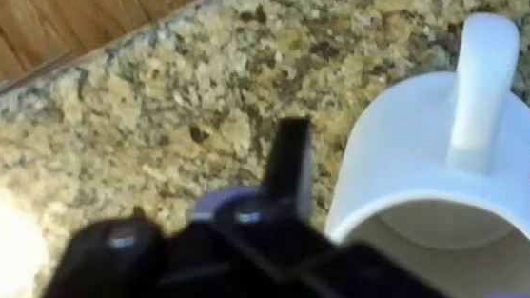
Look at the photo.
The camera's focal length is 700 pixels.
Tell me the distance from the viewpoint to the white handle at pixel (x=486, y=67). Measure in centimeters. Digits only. 23.2
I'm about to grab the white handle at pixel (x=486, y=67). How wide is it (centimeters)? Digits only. 1.7
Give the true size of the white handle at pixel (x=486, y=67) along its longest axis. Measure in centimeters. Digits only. 5.5
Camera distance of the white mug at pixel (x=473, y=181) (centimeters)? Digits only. 23.1
